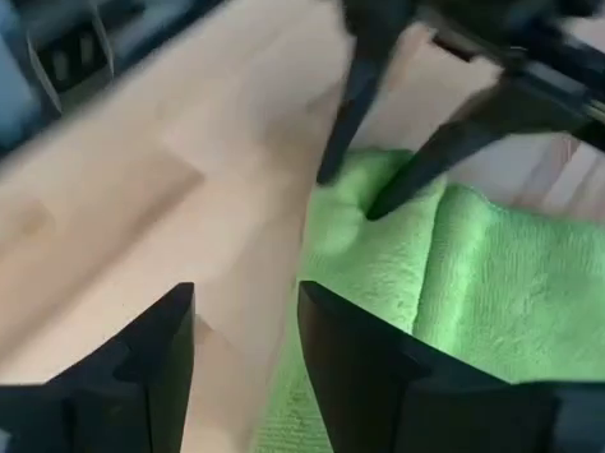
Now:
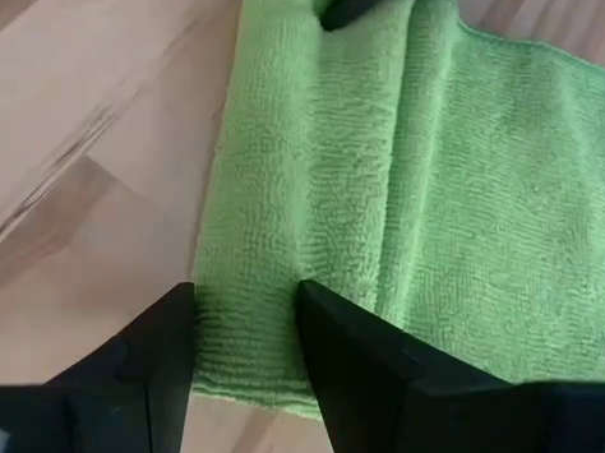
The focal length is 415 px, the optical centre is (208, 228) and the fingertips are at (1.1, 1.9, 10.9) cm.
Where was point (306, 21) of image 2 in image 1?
[352, 214]
